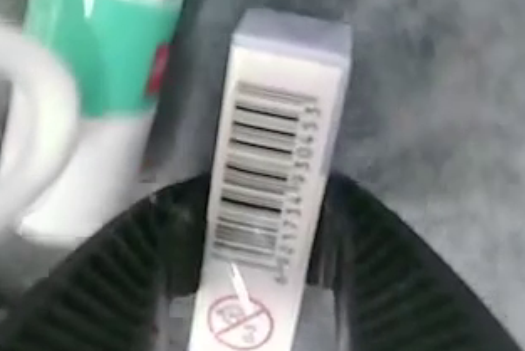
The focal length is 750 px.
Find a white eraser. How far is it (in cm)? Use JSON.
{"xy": [287, 66], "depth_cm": 10.0}
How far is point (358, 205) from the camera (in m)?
0.116
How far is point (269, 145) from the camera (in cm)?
10.6
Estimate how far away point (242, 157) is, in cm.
10.8
